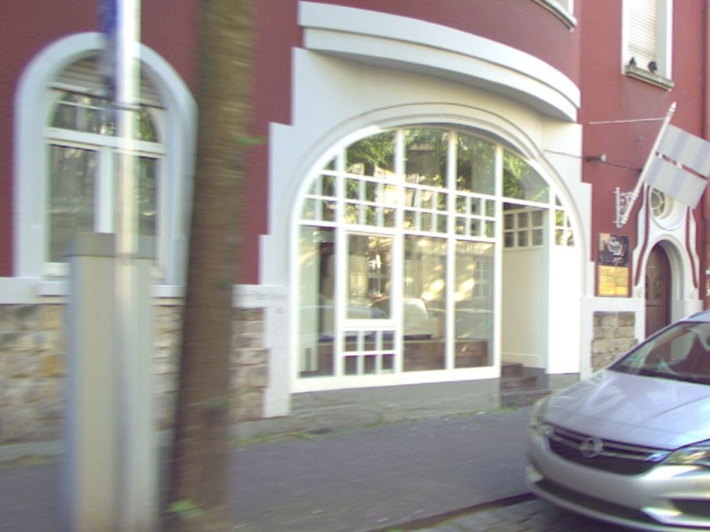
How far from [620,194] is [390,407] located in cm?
511

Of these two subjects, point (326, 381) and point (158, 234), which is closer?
point (158, 234)

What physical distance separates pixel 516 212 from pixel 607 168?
5.24 ft

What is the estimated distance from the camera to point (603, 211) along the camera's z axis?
1079 cm

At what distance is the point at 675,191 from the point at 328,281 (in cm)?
514

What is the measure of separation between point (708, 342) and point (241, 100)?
4.86 meters

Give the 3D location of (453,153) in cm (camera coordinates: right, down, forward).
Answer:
(145, -157, 1084)

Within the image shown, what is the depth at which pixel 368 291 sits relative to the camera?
966cm

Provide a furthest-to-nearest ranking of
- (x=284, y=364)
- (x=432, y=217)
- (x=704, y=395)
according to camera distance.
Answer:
(x=432, y=217) > (x=284, y=364) > (x=704, y=395)

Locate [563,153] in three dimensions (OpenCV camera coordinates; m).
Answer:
(2.94, -1.52, 10.28)

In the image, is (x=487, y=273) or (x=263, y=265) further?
(x=487, y=273)

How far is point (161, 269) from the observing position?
7.25 meters

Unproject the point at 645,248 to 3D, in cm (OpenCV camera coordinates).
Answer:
(458, -27, 1133)

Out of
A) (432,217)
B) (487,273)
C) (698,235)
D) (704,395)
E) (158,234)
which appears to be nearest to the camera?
(704,395)

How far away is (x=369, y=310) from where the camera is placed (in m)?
8.95

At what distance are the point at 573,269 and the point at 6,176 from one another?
7246 mm

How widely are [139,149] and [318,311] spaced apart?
8.87 ft

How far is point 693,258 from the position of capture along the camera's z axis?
12.2 metres

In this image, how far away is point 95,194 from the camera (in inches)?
269

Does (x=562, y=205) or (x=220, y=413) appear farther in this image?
(x=562, y=205)

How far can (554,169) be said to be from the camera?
10.2 meters

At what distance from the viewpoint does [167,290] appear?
6925 mm

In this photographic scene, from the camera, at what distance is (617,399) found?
459 centimetres
